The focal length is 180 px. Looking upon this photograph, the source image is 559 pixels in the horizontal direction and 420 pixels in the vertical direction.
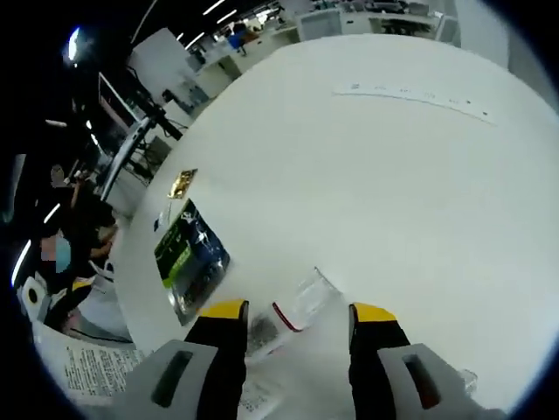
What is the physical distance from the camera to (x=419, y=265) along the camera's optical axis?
117 millimetres

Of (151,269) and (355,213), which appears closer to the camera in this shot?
(355,213)

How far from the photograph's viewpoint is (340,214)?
0.16 metres

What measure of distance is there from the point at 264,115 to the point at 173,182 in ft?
0.77

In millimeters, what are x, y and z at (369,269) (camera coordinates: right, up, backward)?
(63, -40, -133)

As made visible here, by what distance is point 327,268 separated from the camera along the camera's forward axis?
147 millimetres

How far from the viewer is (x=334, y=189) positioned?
0.577ft

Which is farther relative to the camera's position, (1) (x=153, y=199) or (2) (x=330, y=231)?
(1) (x=153, y=199)

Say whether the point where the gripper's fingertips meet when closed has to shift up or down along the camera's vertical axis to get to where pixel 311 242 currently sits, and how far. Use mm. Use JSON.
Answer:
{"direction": "up", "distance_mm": 34}

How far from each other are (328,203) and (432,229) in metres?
0.10

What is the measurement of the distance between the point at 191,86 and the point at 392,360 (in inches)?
164.81

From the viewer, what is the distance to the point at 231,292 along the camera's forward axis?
0.560ft

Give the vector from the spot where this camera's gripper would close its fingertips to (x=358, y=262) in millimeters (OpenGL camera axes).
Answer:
(44, 20, -12)

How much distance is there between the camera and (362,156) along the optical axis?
0.18m

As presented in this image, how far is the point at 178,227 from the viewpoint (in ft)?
0.82

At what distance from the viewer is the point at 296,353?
12.3cm

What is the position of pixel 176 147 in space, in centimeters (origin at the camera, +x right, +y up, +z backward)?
(-32.7, 20.5, -43.1)

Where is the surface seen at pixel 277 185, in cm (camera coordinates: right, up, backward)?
(-1.4, 3.8, -20.7)

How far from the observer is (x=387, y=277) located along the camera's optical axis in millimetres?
124

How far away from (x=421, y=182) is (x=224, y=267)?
21.8 cm

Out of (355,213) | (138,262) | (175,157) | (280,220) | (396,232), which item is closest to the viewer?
(396,232)

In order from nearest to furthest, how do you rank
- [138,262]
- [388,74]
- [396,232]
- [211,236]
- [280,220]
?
[396,232] → [280,220] → [211,236] → [388,74] → [138,262]

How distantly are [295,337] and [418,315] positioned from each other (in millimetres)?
101

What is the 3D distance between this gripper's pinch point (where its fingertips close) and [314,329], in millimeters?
35

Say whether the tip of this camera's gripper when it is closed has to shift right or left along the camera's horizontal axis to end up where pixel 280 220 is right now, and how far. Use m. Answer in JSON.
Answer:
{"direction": "left", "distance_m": 0.021}

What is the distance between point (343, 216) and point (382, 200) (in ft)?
0.13

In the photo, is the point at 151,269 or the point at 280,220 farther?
the point at 151,269
